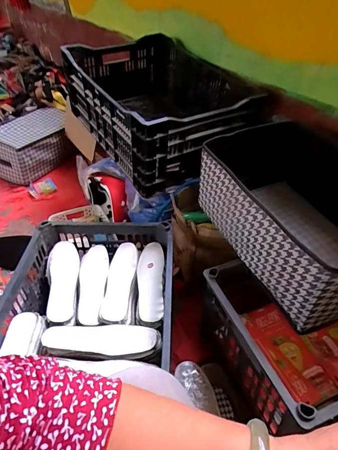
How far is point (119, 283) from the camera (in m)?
0.777
